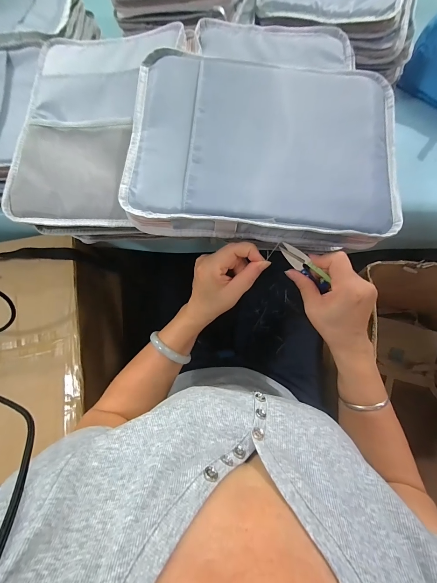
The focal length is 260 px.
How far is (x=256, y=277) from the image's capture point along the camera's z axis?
1.028 feet

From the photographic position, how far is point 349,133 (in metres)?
0.311

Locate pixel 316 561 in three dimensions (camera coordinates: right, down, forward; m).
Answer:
(0.058, 0.160, 0.155)

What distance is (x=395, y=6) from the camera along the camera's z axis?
1.282ft

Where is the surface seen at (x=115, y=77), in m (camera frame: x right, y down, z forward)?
(-0.151, -0.315, 0.386)

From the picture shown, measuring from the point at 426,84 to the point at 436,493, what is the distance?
888 millimetres

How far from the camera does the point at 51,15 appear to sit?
468mm

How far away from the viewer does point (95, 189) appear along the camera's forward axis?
34.2cm

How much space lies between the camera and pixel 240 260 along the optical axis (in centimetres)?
31.7

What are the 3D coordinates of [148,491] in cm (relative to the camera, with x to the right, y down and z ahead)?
(-4.8, 13.7, 18.1)

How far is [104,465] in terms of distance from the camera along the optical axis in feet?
0.669

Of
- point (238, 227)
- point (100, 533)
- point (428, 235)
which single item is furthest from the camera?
point (428, 235)

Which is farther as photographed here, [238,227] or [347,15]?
[347,15]

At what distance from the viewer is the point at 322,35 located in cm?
37.8

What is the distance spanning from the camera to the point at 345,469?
8.64 inches

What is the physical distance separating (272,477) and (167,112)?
389mm

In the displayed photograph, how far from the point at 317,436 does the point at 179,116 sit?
1.239 ft

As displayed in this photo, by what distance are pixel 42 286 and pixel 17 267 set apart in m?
0.056

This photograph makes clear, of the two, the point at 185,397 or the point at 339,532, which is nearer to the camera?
the point at 339,532

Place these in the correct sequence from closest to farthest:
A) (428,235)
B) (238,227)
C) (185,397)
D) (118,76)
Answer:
(185,397)
(238,227)
(118,76)
(428,235)

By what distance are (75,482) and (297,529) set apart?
15.4 centimetres

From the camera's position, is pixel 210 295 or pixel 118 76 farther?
pixel 118 76

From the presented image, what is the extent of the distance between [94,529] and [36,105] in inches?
19.77
